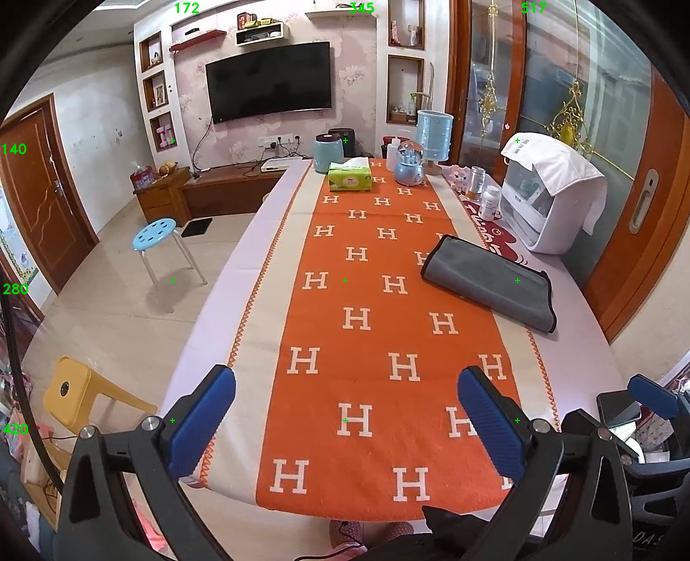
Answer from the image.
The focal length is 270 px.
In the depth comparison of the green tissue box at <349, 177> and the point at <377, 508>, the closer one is the point at <377, 508>.
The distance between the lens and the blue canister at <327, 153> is 85.1 cm.
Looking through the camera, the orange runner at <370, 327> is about 43.0 cm away.
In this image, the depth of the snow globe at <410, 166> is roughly 79.2 cm.
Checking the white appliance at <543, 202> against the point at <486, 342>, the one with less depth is the point at <486, 342>.
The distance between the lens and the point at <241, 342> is 40.9 cm.
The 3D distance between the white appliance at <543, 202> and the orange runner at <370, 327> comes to 53.8 cm.
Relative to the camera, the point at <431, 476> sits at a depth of 26.1 cm.
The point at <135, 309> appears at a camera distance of 145.0 cm.
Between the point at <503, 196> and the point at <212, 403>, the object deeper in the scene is the point at <503, 196>.
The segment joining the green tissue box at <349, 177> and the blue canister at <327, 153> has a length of 18.4 cm.
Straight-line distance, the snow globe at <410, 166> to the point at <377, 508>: 89.1 cm.
